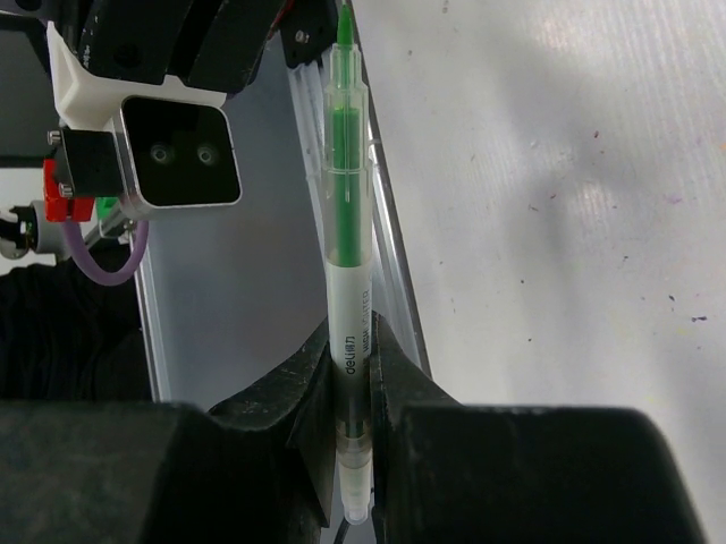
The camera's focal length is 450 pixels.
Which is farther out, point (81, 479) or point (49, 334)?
point (49, 334)

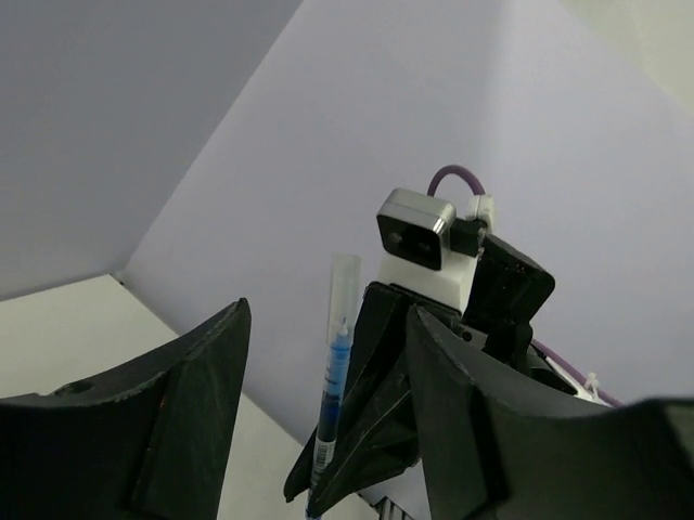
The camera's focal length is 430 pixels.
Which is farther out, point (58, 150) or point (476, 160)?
point (476, 160)

